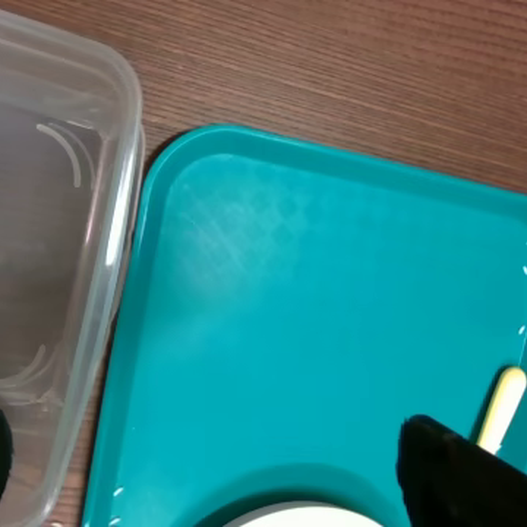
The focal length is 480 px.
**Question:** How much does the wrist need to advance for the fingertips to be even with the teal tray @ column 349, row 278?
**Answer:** It's 19.8 cm.

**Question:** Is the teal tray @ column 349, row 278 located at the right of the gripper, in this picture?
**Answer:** Yes

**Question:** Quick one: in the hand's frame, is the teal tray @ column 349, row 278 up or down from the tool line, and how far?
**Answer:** It's 6.9 cm down in the gripper's frame.

